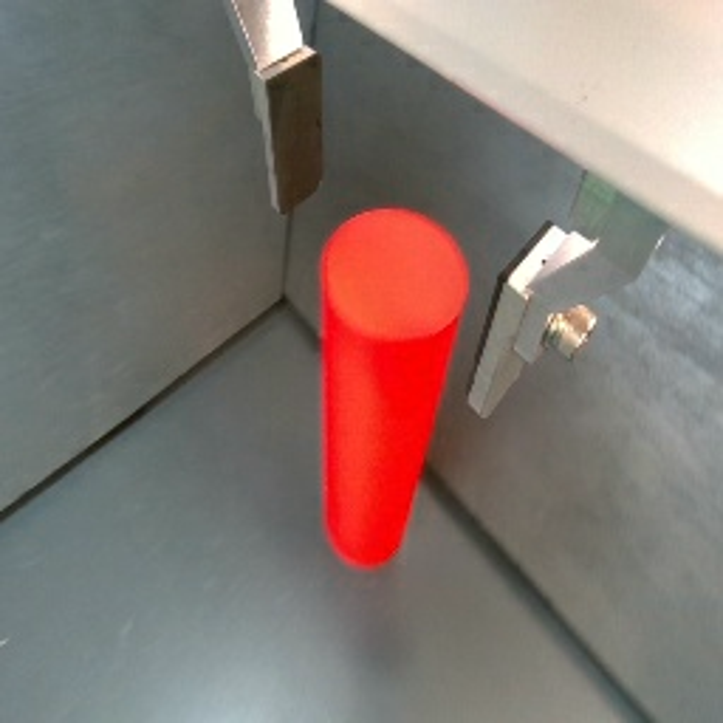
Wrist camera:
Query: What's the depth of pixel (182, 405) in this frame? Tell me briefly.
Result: About 300 millimeters from the camera.
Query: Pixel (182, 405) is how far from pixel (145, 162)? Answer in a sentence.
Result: I get 121 millimeters.
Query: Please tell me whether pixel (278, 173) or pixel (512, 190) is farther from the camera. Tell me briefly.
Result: Farther: pixel (512, 190)
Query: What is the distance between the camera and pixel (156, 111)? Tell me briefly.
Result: 287 millimeters.
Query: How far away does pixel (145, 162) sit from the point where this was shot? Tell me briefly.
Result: Approximately 284 millimeters.
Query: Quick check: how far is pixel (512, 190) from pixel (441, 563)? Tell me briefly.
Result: Roughly 164 millimeters in a straight line.
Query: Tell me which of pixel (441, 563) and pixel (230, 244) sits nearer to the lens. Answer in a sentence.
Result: Pixel (441, 563) is nearer.
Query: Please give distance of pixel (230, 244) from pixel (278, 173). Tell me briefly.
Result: Looks like 184 millimeters.
